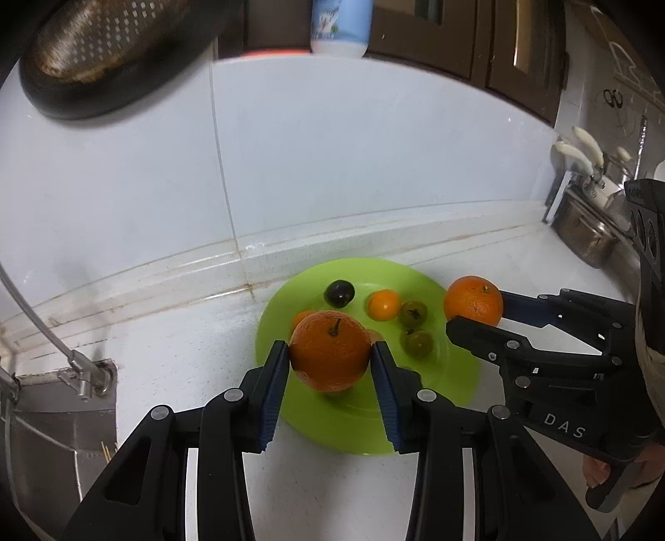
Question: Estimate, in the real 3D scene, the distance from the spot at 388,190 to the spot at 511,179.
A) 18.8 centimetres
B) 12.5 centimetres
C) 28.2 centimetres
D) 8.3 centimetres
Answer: C)

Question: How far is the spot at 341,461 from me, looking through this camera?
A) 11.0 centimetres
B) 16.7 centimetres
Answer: B)

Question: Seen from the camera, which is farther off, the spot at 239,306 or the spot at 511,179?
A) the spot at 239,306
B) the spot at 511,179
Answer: B)

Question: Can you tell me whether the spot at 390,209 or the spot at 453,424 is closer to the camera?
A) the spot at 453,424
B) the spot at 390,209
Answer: A)

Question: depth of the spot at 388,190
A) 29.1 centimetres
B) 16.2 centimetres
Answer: A)

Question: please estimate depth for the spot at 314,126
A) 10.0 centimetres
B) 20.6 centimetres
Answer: B)

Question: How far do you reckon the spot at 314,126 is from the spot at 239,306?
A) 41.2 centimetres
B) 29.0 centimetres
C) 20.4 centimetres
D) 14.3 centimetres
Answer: C)

